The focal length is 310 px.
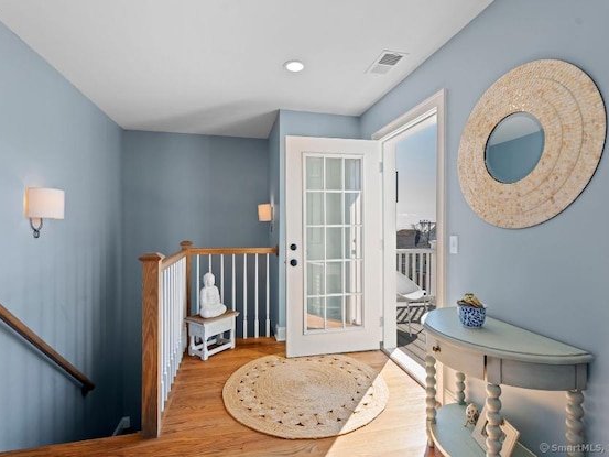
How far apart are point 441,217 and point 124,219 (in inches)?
152

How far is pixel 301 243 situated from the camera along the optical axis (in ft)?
9.66

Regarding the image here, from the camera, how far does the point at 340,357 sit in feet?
9.51

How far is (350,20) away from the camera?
6.02 ft

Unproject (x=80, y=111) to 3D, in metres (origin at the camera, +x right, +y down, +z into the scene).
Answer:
(-2.04, -1.06, 2.88)

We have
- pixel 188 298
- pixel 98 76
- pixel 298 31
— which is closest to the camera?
pixel 298 31

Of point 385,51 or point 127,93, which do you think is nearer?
point 385,51

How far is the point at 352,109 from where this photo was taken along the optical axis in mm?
3264

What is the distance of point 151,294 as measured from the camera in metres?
1.78

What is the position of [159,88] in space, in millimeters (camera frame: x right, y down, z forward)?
(-1293, -1245, 2802)

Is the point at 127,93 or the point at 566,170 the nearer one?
the point at 566,170

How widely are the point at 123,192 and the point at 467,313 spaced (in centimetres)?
419

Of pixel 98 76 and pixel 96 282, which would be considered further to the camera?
pixel 96 282

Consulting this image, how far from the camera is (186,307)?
315cm

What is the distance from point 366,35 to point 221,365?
2.79 metres

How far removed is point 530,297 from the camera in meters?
1.45

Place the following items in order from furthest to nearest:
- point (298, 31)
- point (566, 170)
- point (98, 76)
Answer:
point (98, 76) > point (298, 31) > point (566, 170)

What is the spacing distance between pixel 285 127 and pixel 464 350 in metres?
2.68

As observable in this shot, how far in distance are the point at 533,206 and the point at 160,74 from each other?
2.73m

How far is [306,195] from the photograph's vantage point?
2.99 meters

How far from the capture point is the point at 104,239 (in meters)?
3.48

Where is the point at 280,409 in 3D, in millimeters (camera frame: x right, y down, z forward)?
(-159, 1197, 2066)

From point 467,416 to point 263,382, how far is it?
4.71 feet
